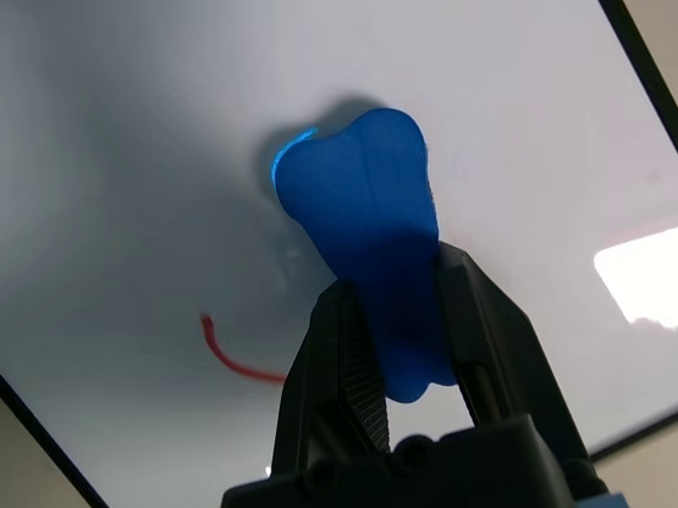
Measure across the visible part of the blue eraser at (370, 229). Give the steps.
Real size ~ 7.8 cm
Opposite edges: (339, 132), (423, 391)
Size in pixels = sqrt((423 - 339)**2 + (391 - 132)**2) = 272 px
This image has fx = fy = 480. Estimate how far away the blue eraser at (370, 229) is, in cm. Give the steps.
Depth = focal length * real size / size in pixels = 480 * 7.8 / 272 = 13.8 cm
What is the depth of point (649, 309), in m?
0.167
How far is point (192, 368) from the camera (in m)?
0.172
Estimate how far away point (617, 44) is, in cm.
14.3
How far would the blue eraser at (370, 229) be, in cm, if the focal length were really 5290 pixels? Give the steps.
Depth = focal length * real size / size in pixels = 5290 * 7.8 / 272 = 151.7 cm
